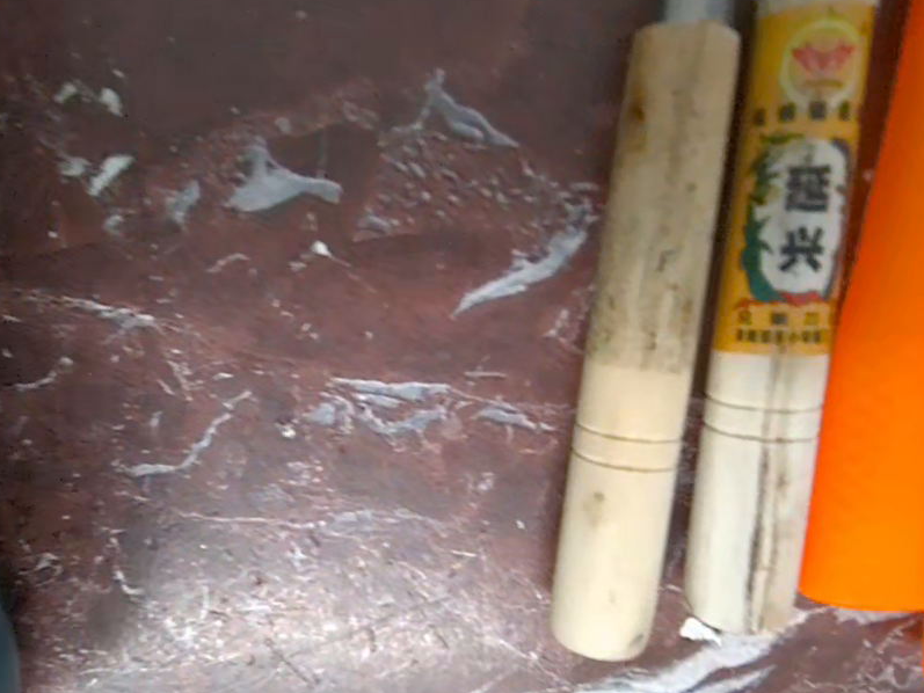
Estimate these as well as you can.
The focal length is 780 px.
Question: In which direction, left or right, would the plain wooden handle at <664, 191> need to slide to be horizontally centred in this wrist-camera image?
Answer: Left

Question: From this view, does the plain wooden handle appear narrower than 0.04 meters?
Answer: Yes

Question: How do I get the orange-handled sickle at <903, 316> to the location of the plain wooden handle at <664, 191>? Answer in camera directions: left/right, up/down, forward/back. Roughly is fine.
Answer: Left 0.05 meters / up 0.02 meters / back 0.01 meters

